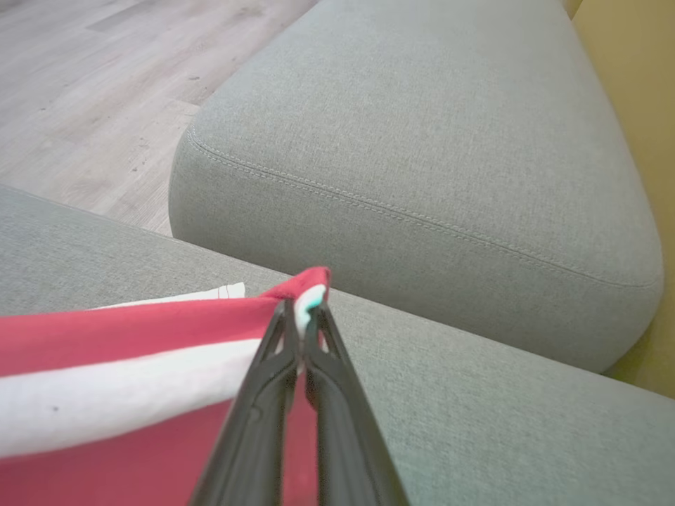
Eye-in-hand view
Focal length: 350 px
Query: Check if the point at (274, 108) is closer to camera than the point at (219, 329). Reply YES or NO.
Result: NO
Query: What's the range from the camera to the point at (477, 204)? Answer in a sentence.
Result: I'd estimate 35.7cm.
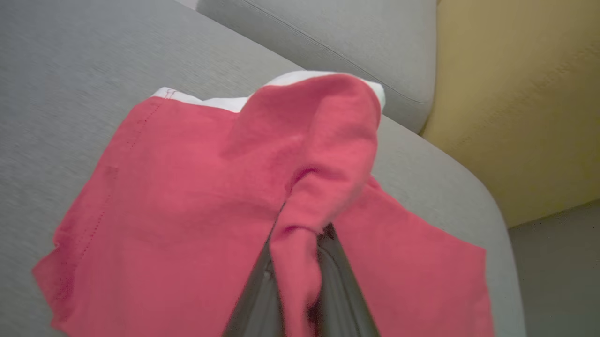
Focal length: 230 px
Query: Check if the garment seen at (178, 196) is closer to camera than the point at (421, 213). Reply YES or NO.
Result: YES
Query: What's the range from the camera to the point at (385, 183)? Answer in a sentence.
Result: I'd estimate 27.3cm.
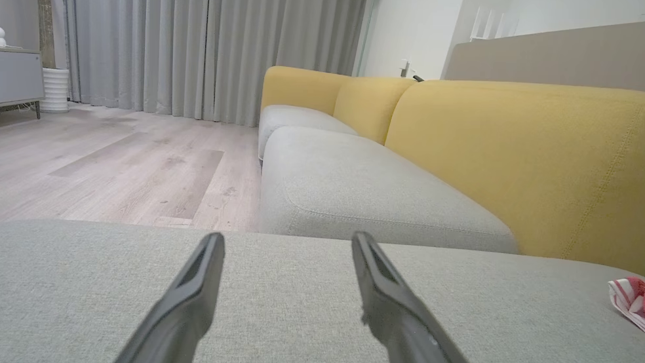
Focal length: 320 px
Query: Check if the point at (533, 65) is closer to camera than the point at (350, 87). Reply YES or NO.
Result: YES
Query: What's the range from the camera to the point at (448, 224)? Answer in a sentence.
Result: I'd estimate 71.8cm.
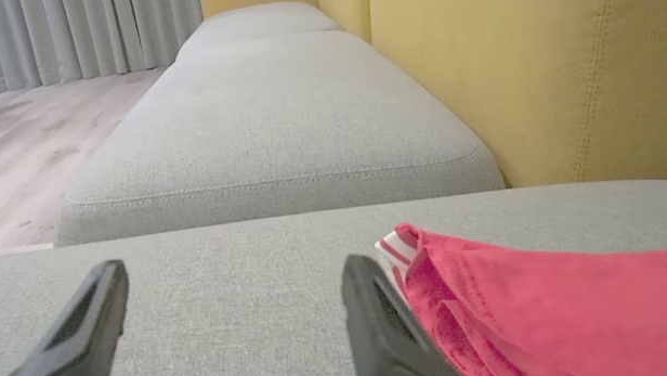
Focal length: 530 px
Query: Check if the point at (349, 235) is closer to camera than the point at (590, 293). Reply YES or NO.
Result: NO
Query: What's the range from the camera to the point at (256, 231)? Answer in a sentence.
Result: I'd estimate 42.0cm.
